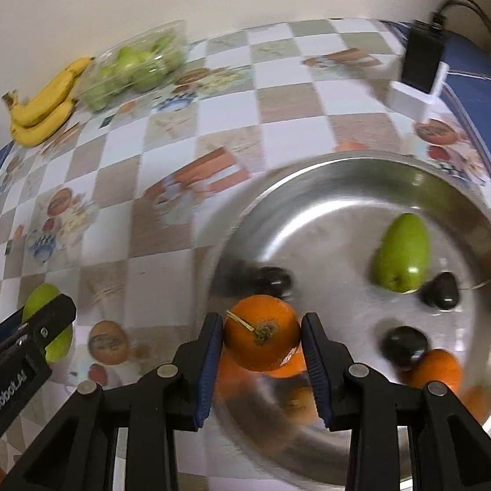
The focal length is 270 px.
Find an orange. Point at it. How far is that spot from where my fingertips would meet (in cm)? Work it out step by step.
Where the fingertips would meet: pixel (261, 326), depth ≈ 12.9 cm
Orange: pixel (261, 349), depth ≈ 11.1 cm
Ahead = object depth - fingertip depth = 11.1 - 12.9 = -1.8 cm
Right of the fingertips ≈ 0.0 cm
Down from the fingertips ≈ 0.5 cm
Distance = sqrt(ahead^2 + right^2 + down^2) = sqrt((-1.8)^2 + 0.0^2 + 0.5^2) = 1.9 cm
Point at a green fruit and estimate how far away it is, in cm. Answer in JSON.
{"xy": [401, 261], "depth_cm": 15.0}
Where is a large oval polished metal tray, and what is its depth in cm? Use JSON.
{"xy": [317, 220], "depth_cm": 20.2}
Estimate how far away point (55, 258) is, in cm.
24.8
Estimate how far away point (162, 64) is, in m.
0.284
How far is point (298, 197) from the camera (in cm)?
19.5
